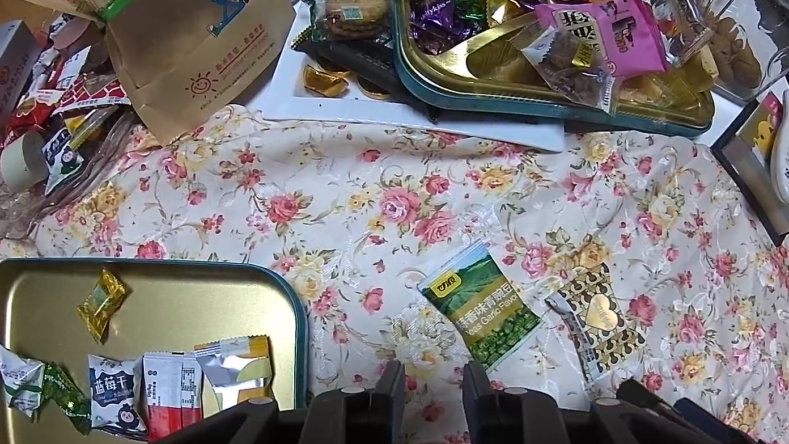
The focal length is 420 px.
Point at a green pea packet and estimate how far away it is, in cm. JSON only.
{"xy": [480, 313], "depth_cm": 27.2}
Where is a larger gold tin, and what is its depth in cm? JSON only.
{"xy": [545, 108], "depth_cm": 28.0}
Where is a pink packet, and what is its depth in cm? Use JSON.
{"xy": [608, 34], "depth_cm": 26.4}
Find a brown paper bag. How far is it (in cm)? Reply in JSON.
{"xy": [194, 17], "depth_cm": 22.2}
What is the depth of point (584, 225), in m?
0.30
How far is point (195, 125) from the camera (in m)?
0.28
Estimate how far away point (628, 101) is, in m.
0.29
